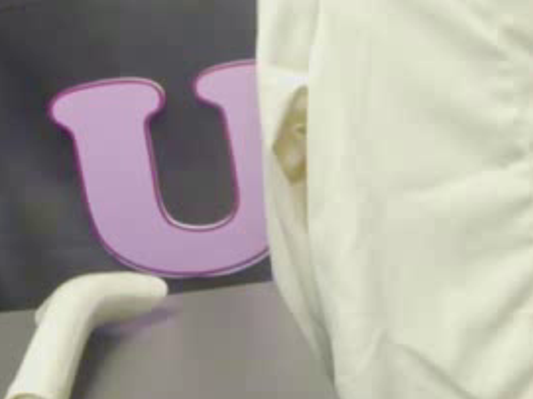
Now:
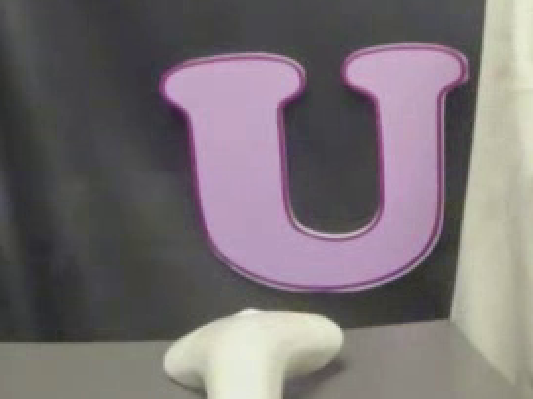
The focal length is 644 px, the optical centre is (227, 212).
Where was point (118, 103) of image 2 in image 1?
[17, 126]
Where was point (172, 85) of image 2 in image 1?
[58, 109]
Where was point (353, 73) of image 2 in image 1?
[202, 89]
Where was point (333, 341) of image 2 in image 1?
[154, 292]
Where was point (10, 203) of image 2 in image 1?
out of view
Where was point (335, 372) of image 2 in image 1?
[155, 319]
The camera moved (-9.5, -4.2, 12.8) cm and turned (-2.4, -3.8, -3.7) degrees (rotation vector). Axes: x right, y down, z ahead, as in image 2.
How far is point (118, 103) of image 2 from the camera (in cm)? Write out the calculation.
Match in image 1: (17, 126)
Lens distortion: too large to triangulate
Depth by eye ≈ 67.1 cm
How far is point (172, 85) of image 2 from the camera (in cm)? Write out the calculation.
Match in image 1: (58, 109)
Lens distortion: too large to triangulate
Depth by eye ≈ 67.2 cm
